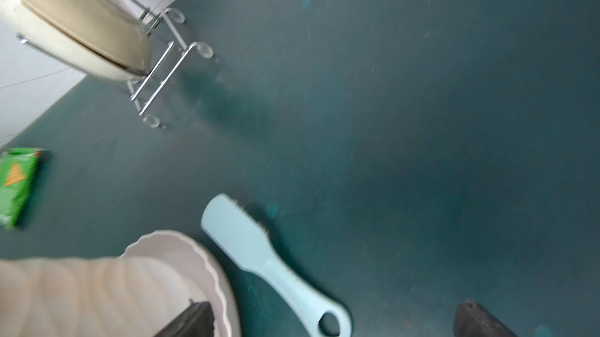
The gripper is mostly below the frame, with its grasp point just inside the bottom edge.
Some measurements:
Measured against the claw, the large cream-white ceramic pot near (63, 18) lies left.
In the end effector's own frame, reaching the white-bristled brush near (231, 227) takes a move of 9 centimetres left, 6 centimetres down and 13 centimetres forward.
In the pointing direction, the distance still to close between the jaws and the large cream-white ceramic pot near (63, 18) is 19 centimetres.
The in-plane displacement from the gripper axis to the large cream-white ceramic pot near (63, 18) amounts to 23 centimetres left and 10 centimetres up.
